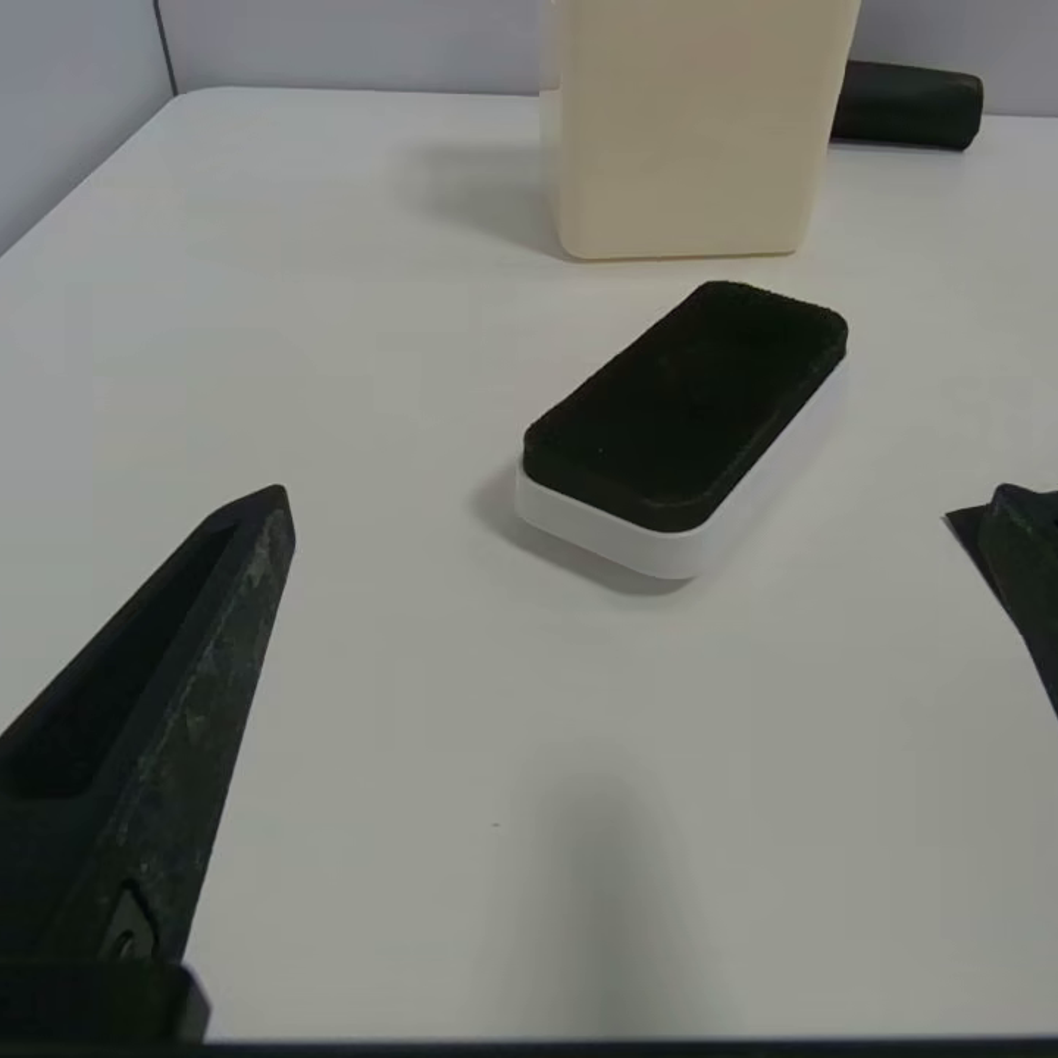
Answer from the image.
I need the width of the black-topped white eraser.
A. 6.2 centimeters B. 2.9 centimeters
A
